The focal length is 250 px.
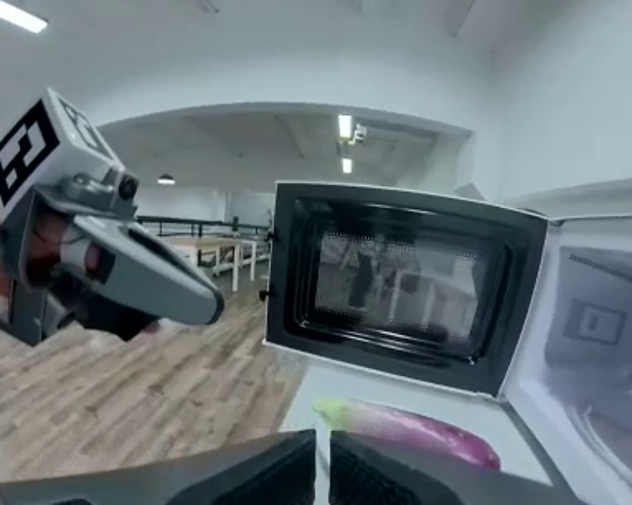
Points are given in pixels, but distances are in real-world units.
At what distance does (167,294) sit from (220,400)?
1489mm

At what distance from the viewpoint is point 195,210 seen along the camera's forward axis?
4.684 metres

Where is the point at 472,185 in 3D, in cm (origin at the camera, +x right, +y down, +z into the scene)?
(142.7, -67.4, 212.9)

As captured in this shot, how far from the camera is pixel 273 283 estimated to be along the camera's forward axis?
0.358 metres

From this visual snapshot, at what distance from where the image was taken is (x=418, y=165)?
429.5cm

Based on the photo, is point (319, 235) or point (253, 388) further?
point (253, 388)

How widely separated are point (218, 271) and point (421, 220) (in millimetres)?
4559

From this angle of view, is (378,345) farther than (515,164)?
No

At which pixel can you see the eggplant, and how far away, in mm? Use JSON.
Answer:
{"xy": [419, 428], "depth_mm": 160}

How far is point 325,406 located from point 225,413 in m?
1.314

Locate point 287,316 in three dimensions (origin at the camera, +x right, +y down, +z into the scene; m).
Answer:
(-0.042, 0.092, 0.355)

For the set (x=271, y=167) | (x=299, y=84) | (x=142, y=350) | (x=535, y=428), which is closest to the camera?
(x=535, y=428)

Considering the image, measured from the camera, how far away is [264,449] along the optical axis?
0.075 m

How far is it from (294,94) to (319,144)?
212.4 centimetres

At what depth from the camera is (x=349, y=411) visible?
18.9cm

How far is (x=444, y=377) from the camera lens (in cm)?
27.6

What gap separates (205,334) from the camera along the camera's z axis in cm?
215.8

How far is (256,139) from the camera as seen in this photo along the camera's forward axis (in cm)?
433.5
